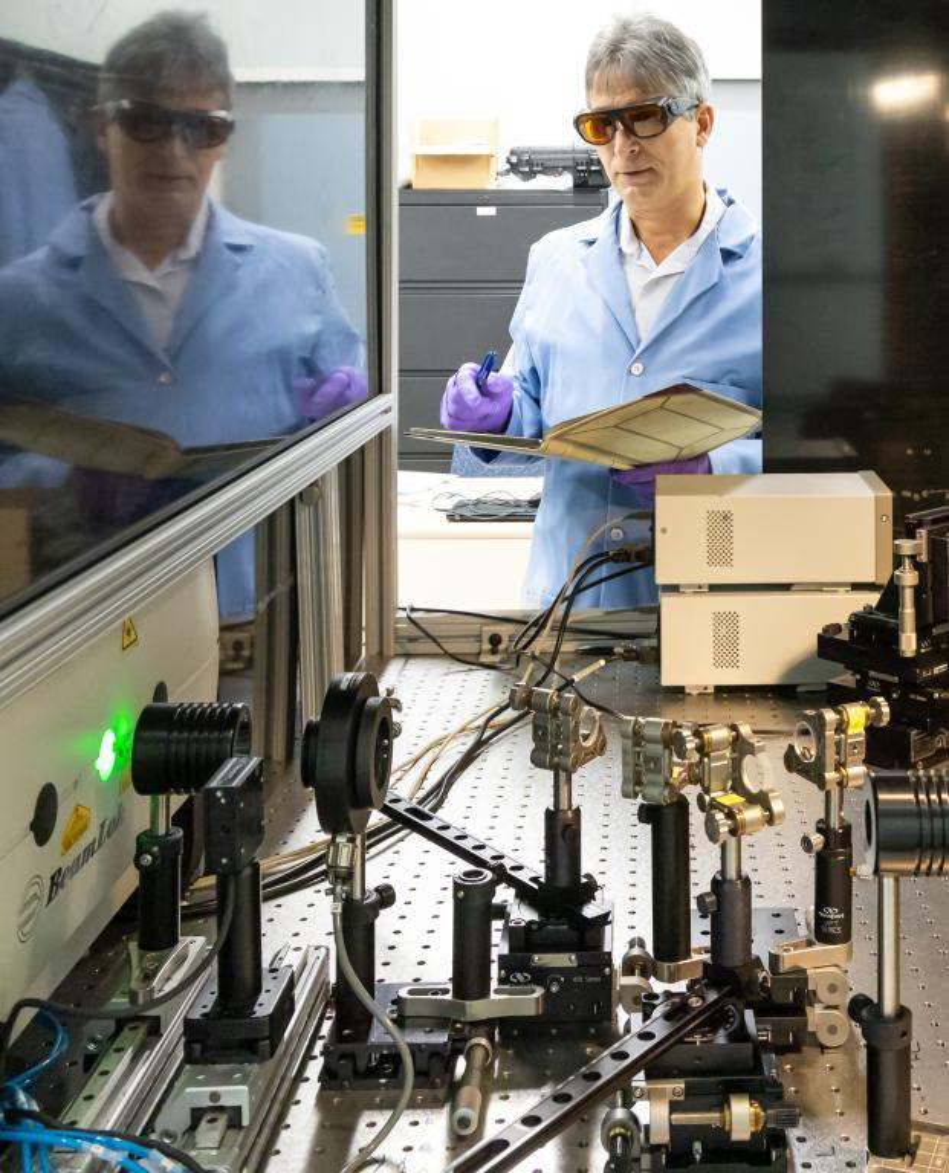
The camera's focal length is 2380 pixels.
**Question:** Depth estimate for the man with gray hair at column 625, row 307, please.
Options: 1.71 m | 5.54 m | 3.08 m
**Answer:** 3.08 m

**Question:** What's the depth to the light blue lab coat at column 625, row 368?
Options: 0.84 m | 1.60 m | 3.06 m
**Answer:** 3.06 m

